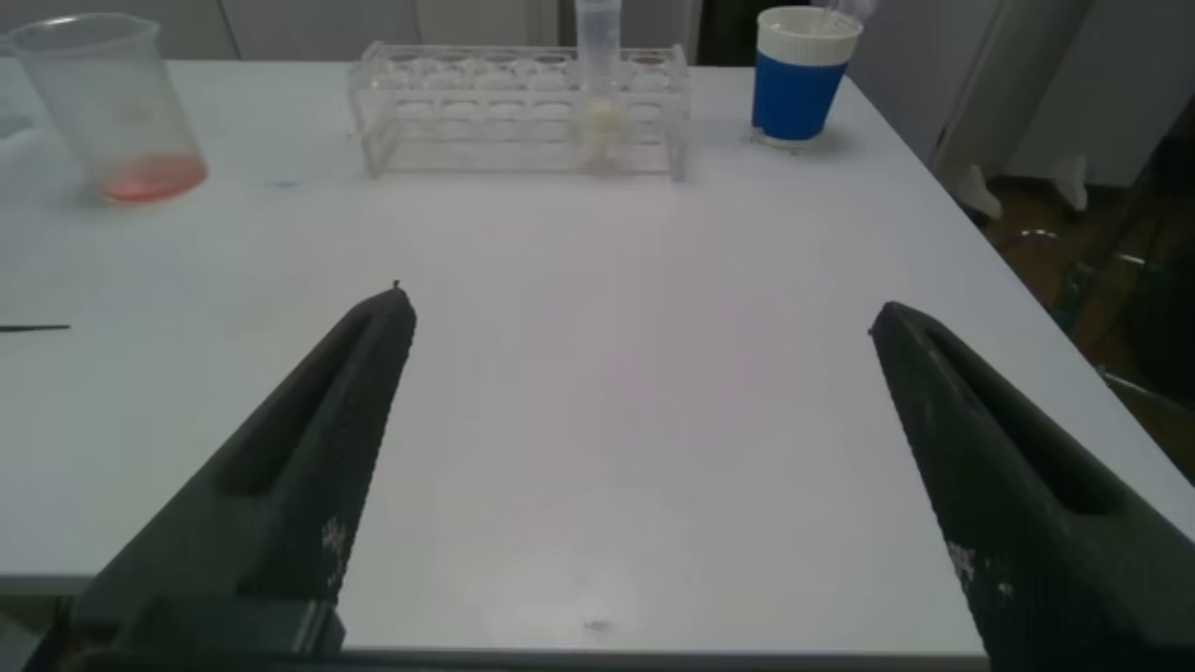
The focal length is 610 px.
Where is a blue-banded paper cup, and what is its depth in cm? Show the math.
Location: (807, 43)
Endpoints: (756, 75), (838, 80)
Apparent span = √((838 − 756)² + (80 − 75)²) = 82 px
Real span ≈ 6.1 cm
Distance = focal length × real span ÷ apparent span = 610 × 6.1 ÷ 82 = 45.4 cm
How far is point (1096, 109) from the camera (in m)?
1.63
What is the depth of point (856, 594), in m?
0.23
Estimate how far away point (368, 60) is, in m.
0.44
